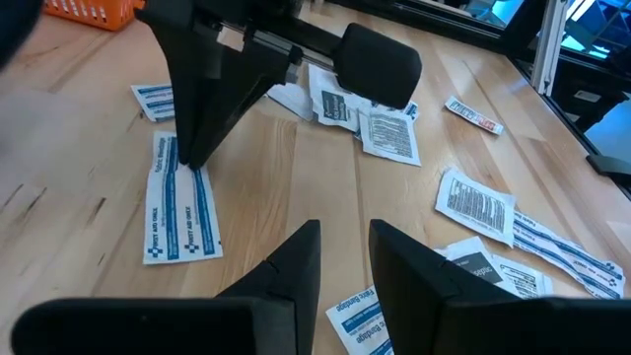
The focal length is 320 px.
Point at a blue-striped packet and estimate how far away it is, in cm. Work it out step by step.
Pixel: (182, 240)
Edge pixels: (146, 197), (212, 197)
Size in pixels = 212 - 146 = 66 px
Physical size ≈ 3.3 cm
Distance from the camera = focal length * physical size / size in pixels = 320 * 3.3 / 66 = 16.0 cm
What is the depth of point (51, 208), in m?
0.149
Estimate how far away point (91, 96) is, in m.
0.205
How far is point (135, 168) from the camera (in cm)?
17.6
